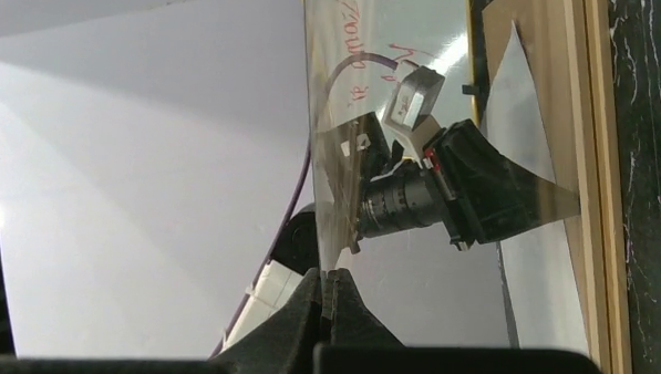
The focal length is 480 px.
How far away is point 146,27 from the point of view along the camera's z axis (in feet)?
2.94

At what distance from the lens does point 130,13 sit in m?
0.90

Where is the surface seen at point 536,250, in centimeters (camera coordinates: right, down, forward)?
(23.8, 7.4, 53.9)

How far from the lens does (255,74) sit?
2.904 feet

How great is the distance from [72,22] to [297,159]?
0.48m

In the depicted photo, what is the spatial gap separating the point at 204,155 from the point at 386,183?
1.765ft

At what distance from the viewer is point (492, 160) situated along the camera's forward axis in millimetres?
403

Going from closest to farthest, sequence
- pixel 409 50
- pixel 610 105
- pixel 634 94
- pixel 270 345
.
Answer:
pixel 270 345 < pixel 634 94 < pixel 610 105 < pixel 409 50

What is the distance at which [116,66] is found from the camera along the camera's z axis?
905 mm

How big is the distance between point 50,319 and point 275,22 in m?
0.72

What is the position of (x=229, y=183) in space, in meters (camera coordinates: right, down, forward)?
(-0.186, -0.005, 0.903)

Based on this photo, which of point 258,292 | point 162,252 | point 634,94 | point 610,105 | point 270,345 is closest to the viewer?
point 270,345

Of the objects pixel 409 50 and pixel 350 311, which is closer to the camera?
pixel 350 311

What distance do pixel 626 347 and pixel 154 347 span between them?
84.1cm

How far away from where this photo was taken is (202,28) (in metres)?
0.89

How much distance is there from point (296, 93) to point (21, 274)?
644 mm

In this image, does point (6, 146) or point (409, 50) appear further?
point (6, 146)

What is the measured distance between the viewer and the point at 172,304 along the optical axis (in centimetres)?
92.3

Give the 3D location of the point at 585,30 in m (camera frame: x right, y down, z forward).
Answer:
(0.170, -0.104, 0.318)

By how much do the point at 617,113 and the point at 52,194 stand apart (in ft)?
3.13

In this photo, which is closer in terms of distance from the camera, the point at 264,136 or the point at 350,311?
the point at 350,311

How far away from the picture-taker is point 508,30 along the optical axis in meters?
0.53

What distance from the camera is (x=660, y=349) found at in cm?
28.9
